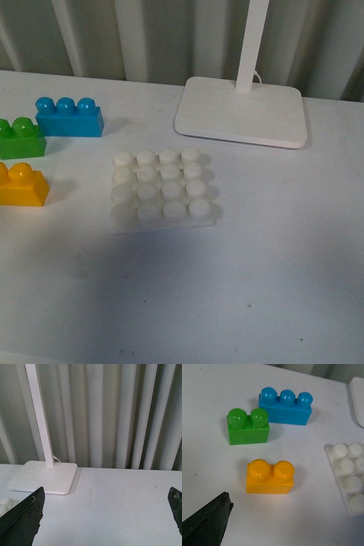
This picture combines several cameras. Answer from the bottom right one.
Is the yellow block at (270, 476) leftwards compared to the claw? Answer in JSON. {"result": true}
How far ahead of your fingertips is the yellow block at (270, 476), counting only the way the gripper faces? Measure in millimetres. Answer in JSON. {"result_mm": 109}
